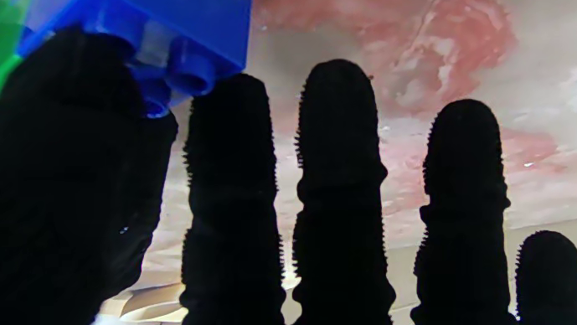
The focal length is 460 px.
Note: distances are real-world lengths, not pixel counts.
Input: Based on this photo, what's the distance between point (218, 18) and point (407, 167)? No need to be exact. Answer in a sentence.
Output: The real-world distance between point (218, 18) and point (407, 167) is approximately 20 cm.
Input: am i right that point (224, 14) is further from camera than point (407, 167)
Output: no
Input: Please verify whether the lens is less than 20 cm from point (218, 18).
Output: yes
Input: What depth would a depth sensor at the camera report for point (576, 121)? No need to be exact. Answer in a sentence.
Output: The camera sees point (576, 121) at a depth of 21 cm.
